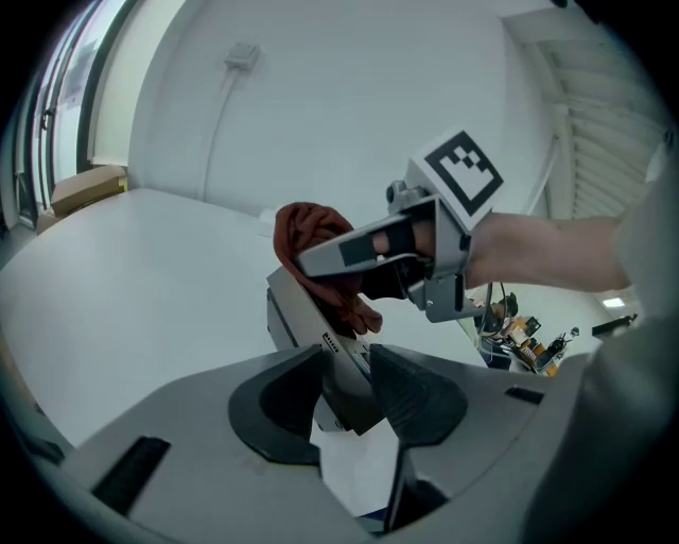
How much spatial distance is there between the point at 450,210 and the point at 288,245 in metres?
0.129

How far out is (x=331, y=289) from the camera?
149mm

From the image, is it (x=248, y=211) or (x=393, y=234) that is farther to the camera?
(x=248, y=211)

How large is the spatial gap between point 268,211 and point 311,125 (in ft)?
1.001

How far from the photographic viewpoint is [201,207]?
14.69 inches

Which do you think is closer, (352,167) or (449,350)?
(449,350)

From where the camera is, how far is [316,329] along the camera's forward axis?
0.114 meters

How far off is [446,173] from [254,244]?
0.380 metres

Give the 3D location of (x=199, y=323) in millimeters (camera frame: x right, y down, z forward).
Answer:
(-188, 71, 167)

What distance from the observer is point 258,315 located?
0.222 metres

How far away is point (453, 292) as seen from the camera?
0.125 metres

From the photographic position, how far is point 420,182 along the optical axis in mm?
105

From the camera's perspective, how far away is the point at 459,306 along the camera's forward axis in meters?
0.130

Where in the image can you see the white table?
(127,266)

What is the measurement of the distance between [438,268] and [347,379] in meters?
0.101

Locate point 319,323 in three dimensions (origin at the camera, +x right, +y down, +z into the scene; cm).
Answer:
(-1.5, 3.9, 11.5)

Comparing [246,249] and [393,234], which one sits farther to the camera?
[246,249]

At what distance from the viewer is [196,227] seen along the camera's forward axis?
0.300 meters

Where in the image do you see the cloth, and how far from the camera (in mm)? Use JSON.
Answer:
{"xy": [313, 243], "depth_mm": 144}
